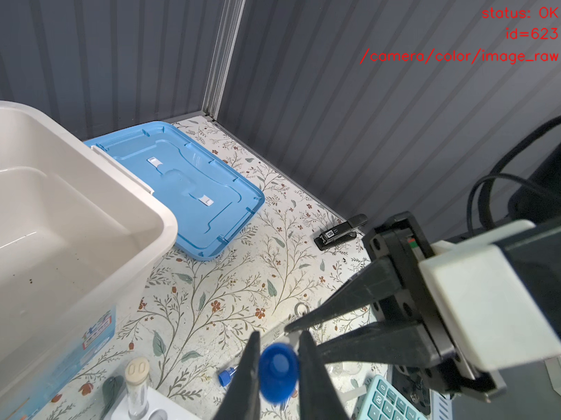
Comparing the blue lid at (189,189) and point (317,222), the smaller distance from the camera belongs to the blue lid at (189,189).
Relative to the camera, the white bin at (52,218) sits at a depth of 32.0 cm.
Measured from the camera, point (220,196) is 52.8 cm away.
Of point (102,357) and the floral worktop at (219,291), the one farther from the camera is the floral worktop at (219,291).
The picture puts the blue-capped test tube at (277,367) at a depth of 8.0 cm.
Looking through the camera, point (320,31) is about 56.9 cm away.
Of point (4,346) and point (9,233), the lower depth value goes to point (4,346).
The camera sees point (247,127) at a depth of 77.7 cm.
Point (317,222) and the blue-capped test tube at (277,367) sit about 55.5 cm from each other.
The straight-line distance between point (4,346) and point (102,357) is 9.2 cm.
